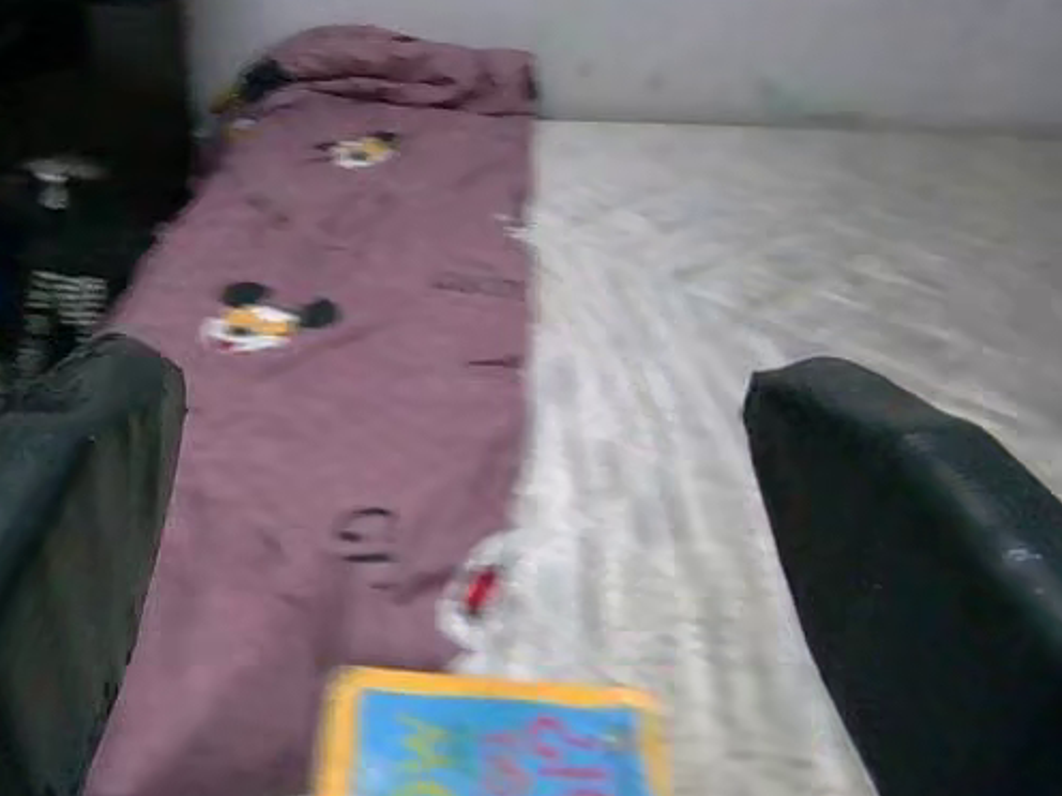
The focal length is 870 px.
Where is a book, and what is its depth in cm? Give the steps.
Position in the image: (484, 786)
Opposite edges: (315, 769), (669, 769)
Size in the image = 669 - 315 = 354 px
Real size ≈ 18.8 cm
Depth = focal length × real size / size in the image = 870 × 18.8 / 354 = 46.2 cm
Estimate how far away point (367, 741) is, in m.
0.468
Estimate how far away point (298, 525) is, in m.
0.612
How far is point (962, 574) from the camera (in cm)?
6.5
